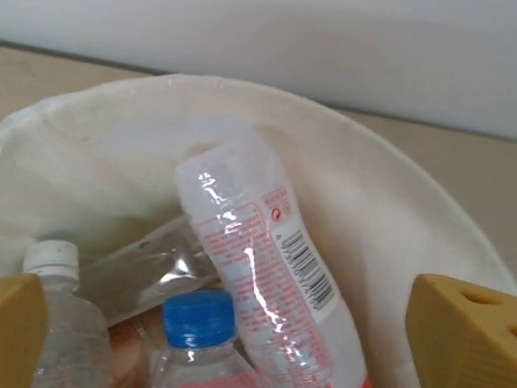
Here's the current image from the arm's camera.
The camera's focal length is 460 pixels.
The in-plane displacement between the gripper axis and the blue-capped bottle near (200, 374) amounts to 11 mm left and 111 mm down.
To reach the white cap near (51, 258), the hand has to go left.
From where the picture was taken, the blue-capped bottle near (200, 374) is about 197 mm away.
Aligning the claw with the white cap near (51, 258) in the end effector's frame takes 98 mm left and 107 mm down.
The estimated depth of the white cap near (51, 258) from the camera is 256 mm.
